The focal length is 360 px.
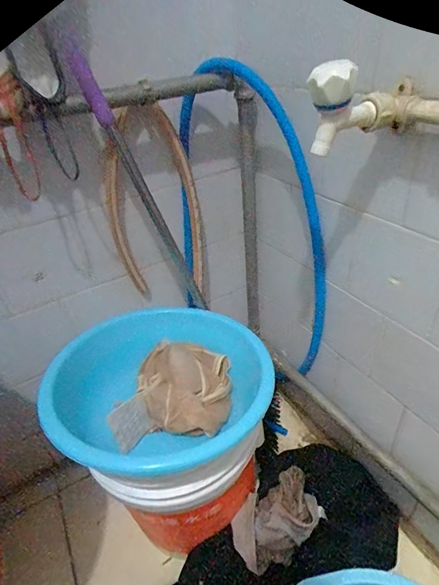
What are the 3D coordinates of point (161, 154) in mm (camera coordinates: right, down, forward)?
(-104, -247, 641)

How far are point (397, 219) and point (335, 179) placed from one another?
0.113 meters

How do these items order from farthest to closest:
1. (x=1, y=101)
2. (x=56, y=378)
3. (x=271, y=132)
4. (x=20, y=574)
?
(x=20, y=574), (x=271, y=132), (x=56, y=378), (x=1, y=101)

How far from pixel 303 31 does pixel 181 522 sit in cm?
92.3

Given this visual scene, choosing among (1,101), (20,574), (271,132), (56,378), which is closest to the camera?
(1,101)

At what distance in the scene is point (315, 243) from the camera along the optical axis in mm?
637

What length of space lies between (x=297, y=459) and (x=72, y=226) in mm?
679

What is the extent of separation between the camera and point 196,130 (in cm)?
67.0

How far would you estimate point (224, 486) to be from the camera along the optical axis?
21.66 inches

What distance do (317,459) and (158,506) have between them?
1.335 ft

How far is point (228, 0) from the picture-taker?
60.2cm

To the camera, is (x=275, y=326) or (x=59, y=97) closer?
(x=59, y=97)

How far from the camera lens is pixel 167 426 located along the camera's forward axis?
56.1 centimetres

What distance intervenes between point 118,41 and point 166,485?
61.0 centimetres

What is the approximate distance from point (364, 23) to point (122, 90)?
1.756 feet

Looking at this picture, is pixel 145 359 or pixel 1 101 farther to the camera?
pixel 145 359

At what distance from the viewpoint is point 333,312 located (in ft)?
2.238

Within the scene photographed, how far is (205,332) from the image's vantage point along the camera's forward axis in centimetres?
69.6

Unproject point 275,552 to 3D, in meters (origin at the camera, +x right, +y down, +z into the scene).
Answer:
(0.096, 0.450, 0.623)

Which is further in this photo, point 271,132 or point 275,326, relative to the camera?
point 275,326

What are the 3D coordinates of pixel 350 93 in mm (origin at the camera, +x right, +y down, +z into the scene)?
(126, -192, 347)

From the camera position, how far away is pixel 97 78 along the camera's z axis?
0.495 metres

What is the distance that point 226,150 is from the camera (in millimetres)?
738
